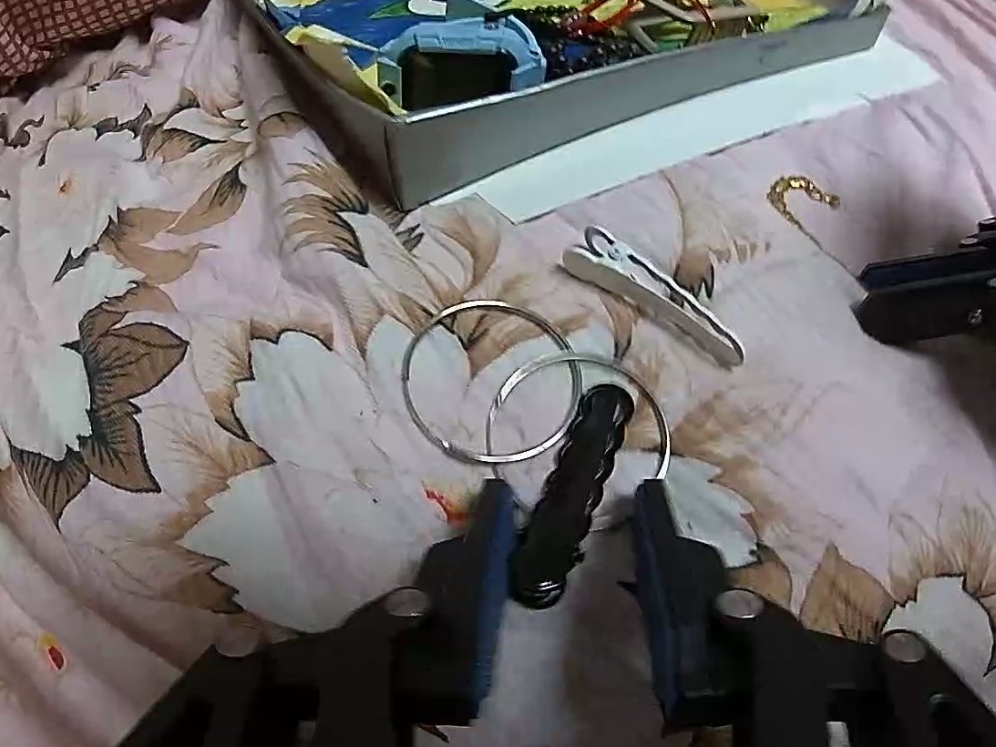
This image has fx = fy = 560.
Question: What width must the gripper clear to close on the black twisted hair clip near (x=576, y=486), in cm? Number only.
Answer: 1.3

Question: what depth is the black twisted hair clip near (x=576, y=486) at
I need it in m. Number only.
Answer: 0.119

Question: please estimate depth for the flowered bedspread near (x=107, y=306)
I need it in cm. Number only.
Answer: 12.6

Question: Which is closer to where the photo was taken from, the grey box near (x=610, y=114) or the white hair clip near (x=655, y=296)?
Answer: white hair clip

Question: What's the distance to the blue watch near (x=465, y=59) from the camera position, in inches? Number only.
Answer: 6.2

